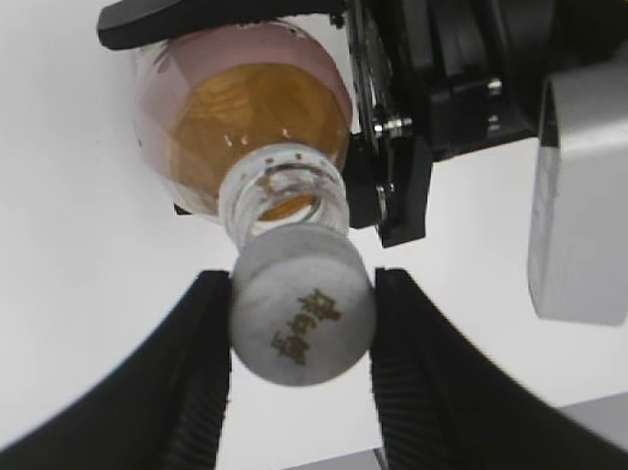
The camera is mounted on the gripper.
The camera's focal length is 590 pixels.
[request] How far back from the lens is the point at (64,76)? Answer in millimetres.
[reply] 299 millimetres
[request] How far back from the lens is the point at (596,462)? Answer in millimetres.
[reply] 63 millimetres
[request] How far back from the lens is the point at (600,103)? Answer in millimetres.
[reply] 118 millimetres
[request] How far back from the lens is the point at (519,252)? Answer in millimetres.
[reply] 485 millimetres
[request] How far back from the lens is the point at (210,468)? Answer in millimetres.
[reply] 100 millimetres
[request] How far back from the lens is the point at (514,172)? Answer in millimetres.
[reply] 435 millimetres
